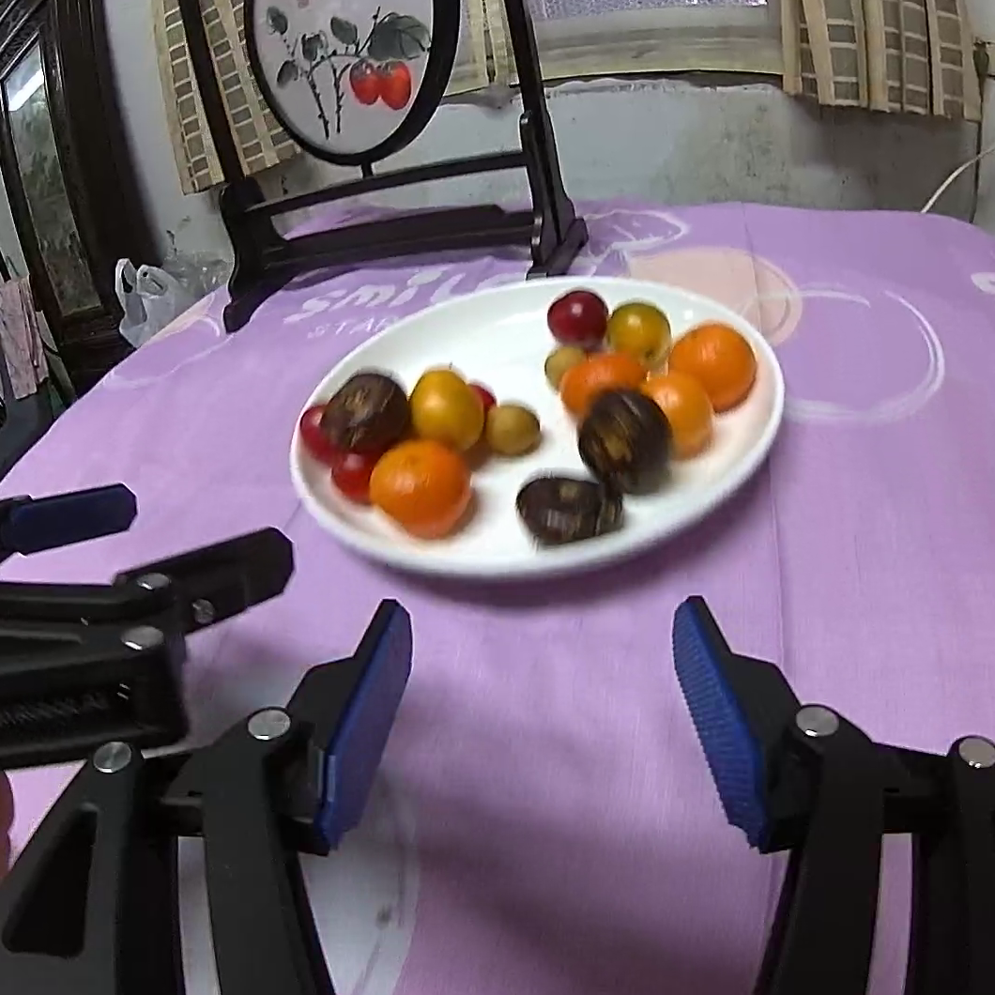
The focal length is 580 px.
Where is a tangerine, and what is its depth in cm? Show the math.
Location: (423, 488)
Opposite edges: (382, 458), (468, 517)
Apparent span = √((468 - 382)² + (517 - 458)²) = 104 px
True span ≈ 4.5 cm
Depth = focal length · true span / apparent span = 580 · 4.5 / 104 = 25.1 cm
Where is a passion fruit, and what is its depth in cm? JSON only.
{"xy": [569, 512], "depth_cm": 22.2}
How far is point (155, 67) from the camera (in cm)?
97.1
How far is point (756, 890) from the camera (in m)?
0.129
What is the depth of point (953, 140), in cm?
72.8
